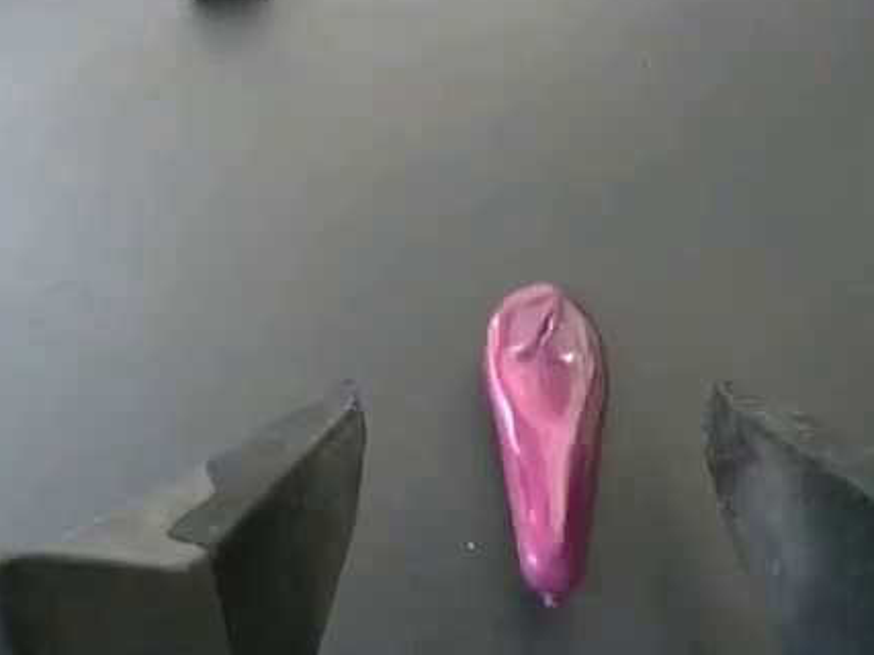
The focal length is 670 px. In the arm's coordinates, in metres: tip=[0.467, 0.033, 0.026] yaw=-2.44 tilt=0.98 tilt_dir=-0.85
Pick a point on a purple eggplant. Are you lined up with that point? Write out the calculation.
Purple eggplant: at (545, 430)
Going straight down, the gripper lands at: (536, 427)
Offset right in the picture ~ 0.001 m
Offset up in the picture ~ 0.000 m
Picture right, in the arm's axes = (cos(yaw), sin(yaw)) = (cos(-2.44), sin(-2.44)) = (-0.764, -0.645)
Picture up, in the arm's axes = (-sin(yaw), cos(yaw)) = (0.645, -0.764)
Move = offset right * picture right + offset up * picture up = 0.001 * (-0.764, -0.645) + 0.000 * (0.645, -0.764) = (-0.001, -0.001) m
Target = tip + move = (0.467, 0.033) + (-0.001, -0.001) = (0.466, 0.032) m
Distance to move = sqrt((-0.001)**2 + (-0.001)**2) = 0.001 m
Lined up (within 0.02 m)? 0.001 < 0.02, so yes
